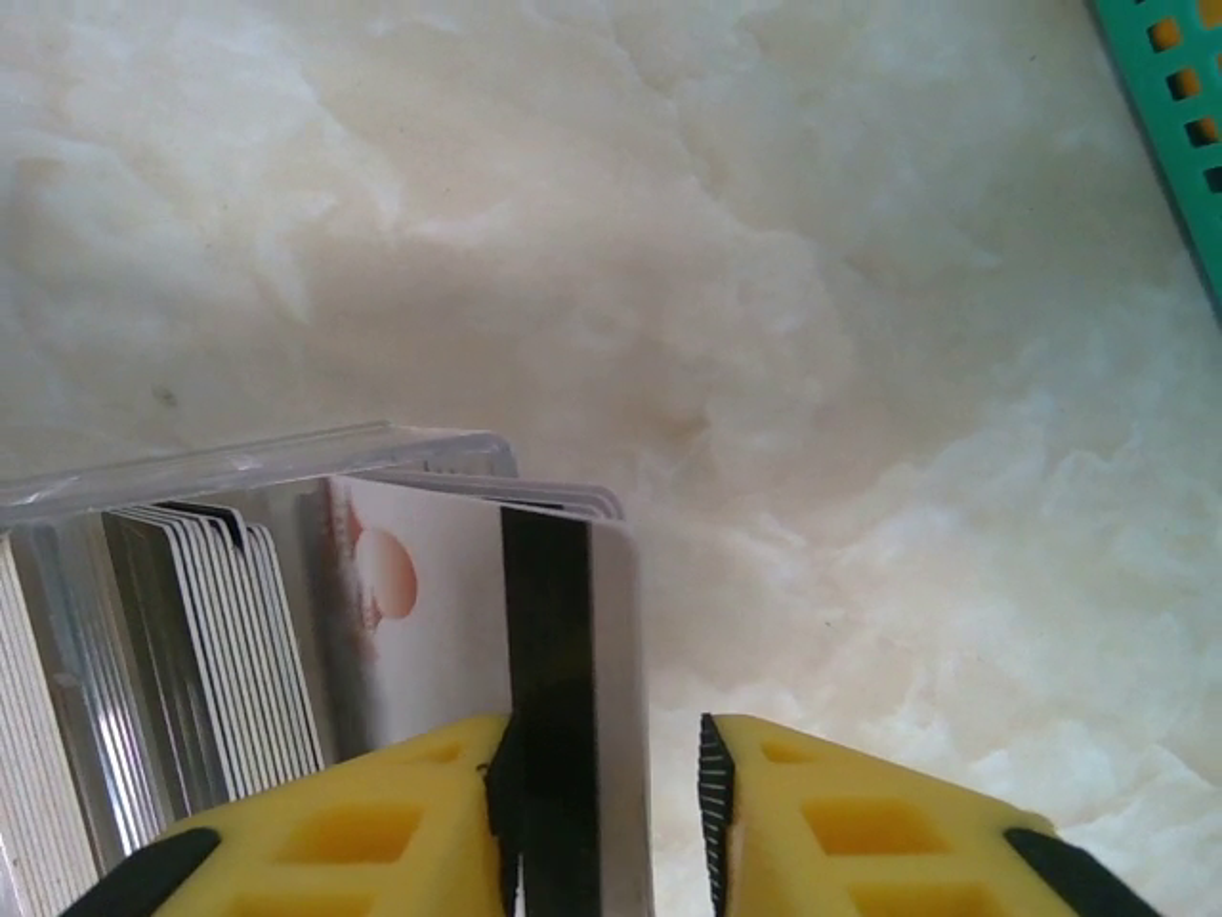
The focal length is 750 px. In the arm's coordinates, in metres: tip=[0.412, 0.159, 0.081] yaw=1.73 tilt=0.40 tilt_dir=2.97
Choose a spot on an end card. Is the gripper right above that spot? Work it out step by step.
End card: at (554, 669)
Spot straight below the gripper: (616, 750)
Offset right in the picture ≈ -0.008 m
Offset up in the picture ≈ 0.013 m
Picture right, in the arm's axes = (cos(yaw), sin(yaw)) = (cos(1.73), sin(1.73)) = (-0.159, 0.987)
Picture up, in the arm's axes = (-sin(yaw), cos(yaw)) = (-0.987, -0.159)
Move = offset right × picture right + offset up × picture up = -0.008 × (-0.159, 0.987) + 0.013 × (-0.987, -0.159) = (-0.012, -0.010) m
Goal = tip + move = (0.412, 0.159) + (-0.012, -0.010) = (0.400, 0.149) m
Length of the move = √((-0.012)² + (-0.010)²) = 0.016 m
Lined up (within 0.02 m)? 0.016 < 0.02, so yes
